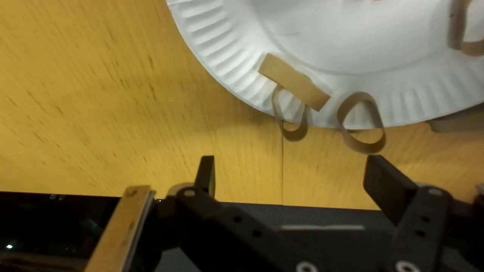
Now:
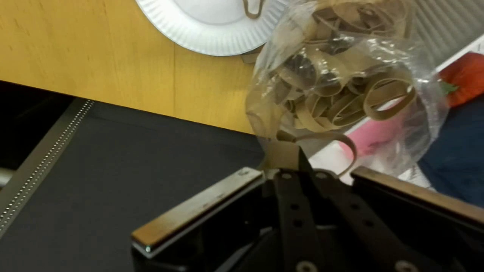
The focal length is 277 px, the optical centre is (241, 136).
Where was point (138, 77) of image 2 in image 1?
[215, 166]
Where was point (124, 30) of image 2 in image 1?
[185, 113]
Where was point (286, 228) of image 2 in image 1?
on the gripper
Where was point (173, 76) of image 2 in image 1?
[270, 159]
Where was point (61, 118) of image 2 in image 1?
hidden
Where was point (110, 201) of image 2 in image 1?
out of view
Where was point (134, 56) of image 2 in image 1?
[205, 143]
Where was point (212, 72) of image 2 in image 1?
[343, 146]
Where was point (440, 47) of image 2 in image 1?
out of view
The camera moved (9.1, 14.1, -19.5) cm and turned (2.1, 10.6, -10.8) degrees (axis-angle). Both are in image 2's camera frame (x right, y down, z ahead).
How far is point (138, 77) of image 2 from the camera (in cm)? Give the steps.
Match in image 1: (215, 166)
Lens distortion: small
Without the rotation = (215, 166) rotated by (-2.1, -10.6, 10.8) degrees = (155, 167)
Disparity in y = 167 - 77 = 90 px
Pixels from centre = 167 - 136 = 31 px
Depth = (focal length * move down - pixels from centre * move ahead) / disparity = (277 * 14.1 - 31 * (-19.5)) / 90 = (3905.7 - (-604.5)) / 90 = 4510.2 / 90 = 50.1 cm
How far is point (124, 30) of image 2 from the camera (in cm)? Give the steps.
Match in image 1: (185, 113)
Lens distortion: small
Without the rotation = (185, 113) rotated by (-2.1, -10.6, 10.8) degrees = (134, 107)
Disparity in y = 107 - 30 = 77 px
Pixels from centre = 107 - 136 = -29 px
Depth = (focal length * move down - pixels from centre * move ahead) / disparity = (277 * 14.1 - (-29) * (-19.5)) / 77 = (3905.7 - 565.5) / 77 = 3340.2 / 77 = 43.4 cm
